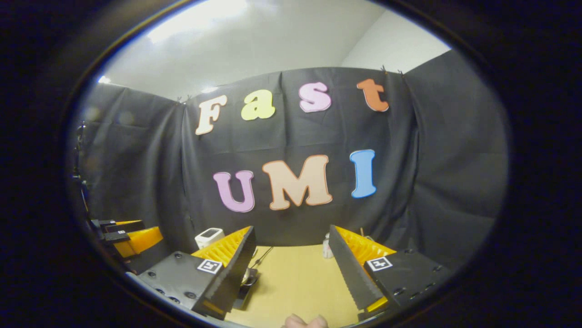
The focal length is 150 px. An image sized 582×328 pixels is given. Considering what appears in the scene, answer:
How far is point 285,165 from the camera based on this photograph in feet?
2.725

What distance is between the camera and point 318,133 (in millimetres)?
806

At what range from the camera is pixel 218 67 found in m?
1.150

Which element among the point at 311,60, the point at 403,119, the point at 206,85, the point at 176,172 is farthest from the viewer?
the point at 311,60

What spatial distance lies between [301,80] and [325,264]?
1.262 metres

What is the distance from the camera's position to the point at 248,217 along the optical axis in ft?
2.847

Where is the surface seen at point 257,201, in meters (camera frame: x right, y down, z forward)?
(-0.210, 0.235, 0.857)

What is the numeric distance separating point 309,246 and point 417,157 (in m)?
0.977

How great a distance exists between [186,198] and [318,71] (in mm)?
1453

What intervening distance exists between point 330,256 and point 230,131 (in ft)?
3.419

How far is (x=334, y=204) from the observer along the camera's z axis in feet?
2.660

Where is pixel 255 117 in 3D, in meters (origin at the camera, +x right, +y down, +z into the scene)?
(-0.228, -0.357, 0.843)

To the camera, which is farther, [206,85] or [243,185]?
[206,85]

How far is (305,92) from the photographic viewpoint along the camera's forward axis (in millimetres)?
812

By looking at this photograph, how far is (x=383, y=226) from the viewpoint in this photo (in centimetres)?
77.0

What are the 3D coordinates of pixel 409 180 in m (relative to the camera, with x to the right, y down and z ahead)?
(0.768, 0.092, 0.722)

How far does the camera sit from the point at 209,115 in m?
0.889

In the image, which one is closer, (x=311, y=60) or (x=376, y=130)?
(x=376, y=130)

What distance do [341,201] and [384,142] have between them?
48.6 centimetres

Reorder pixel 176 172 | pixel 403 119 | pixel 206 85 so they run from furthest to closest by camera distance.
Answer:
pixel 206 85 > pixel 176 172 > pixel 403 119

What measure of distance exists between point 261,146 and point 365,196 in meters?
0.714

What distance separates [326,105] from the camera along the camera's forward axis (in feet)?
2.619
